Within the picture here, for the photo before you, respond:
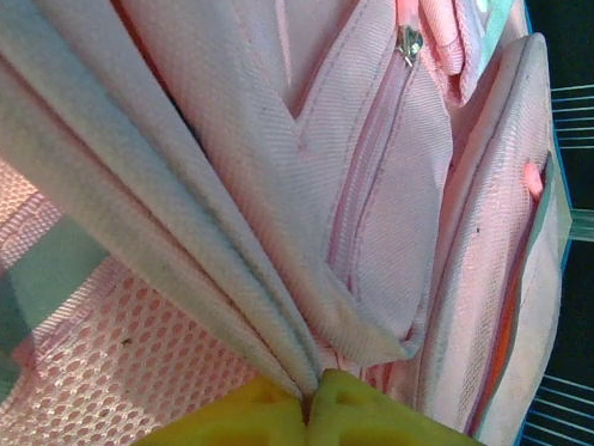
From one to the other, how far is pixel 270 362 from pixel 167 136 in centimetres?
3.9

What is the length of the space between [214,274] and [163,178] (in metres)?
0.016

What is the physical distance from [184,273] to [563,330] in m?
0.761

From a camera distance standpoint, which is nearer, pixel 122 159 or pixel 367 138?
pixel 122 159

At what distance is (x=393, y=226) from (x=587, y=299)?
28.44 inches

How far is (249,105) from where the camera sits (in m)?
0.076

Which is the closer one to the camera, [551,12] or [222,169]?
[222,169]

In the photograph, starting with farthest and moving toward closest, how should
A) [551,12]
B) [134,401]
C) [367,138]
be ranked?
1. [551,12]
2. [367,138]
3. [134,401]

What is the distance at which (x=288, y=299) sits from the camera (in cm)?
7.8

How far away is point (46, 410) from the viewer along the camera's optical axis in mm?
76

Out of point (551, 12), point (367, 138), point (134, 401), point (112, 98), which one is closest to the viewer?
point (112, 98)

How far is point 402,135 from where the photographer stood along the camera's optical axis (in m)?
0.122

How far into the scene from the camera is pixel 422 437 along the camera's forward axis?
0.217ft

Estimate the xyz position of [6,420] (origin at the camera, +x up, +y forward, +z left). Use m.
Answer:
(-0.031, 0.071, 0.045)

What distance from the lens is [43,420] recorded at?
0.248 ft

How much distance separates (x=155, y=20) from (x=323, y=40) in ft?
0.167

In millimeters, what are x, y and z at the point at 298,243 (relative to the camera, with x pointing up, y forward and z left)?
(-4, 84, 0)

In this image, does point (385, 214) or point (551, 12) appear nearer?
point (385, 214)

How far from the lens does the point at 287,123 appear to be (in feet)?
0.288

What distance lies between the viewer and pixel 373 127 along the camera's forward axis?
11.4cm

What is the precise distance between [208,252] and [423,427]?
41 millimetres

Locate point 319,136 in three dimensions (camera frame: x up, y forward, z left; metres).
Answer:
(0.018, 0.098, -0.005)

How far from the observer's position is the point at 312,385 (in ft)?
0.268
